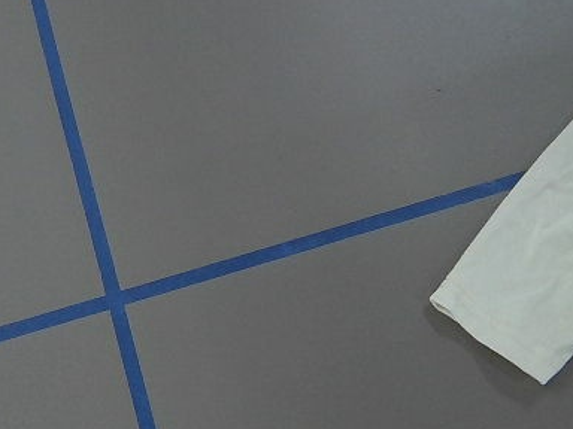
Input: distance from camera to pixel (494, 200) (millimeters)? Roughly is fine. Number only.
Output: 484
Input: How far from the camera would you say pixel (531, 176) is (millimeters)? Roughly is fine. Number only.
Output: 486
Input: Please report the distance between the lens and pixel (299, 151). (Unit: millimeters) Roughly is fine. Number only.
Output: 488
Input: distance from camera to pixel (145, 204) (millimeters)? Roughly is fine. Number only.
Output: 471
